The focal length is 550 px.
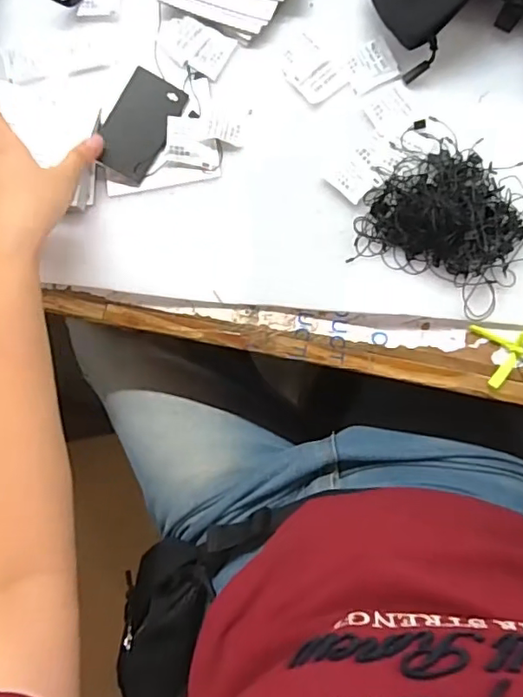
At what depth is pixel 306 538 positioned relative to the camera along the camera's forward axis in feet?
1.25

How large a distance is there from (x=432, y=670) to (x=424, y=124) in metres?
0.38

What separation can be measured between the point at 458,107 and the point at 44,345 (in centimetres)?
37.2

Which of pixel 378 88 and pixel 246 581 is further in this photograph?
pixel 378 88

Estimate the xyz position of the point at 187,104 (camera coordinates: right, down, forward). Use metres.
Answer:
(-0.063, -0.213, 0.473)

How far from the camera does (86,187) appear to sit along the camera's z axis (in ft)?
1.59

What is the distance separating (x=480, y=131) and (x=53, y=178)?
1.114 feet

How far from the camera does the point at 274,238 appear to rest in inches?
18.01

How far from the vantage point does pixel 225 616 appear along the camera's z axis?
389 mm

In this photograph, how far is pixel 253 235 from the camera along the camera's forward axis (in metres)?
0.46

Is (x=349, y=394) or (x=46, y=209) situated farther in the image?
(x=349, y=394)

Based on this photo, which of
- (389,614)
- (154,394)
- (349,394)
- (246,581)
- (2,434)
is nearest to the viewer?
(389,614)

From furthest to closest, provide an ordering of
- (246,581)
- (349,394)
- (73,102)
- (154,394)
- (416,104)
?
(349,394) → (154,394) → (73,102) → (416,104) → (246,581)

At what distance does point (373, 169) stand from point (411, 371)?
166mm

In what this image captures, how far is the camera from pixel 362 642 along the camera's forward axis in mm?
275

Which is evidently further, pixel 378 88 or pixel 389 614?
pixel 378 88

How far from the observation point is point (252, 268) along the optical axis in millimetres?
459

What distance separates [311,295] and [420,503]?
0.18 m

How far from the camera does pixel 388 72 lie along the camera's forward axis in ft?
1.46

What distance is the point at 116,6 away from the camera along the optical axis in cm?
49.8

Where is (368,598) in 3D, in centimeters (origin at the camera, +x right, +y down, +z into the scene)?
(5.9, 13.6, 30.8)

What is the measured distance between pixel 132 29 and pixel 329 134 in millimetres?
212

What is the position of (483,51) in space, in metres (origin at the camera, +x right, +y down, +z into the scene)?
(0.187, -0.249, 0.433)
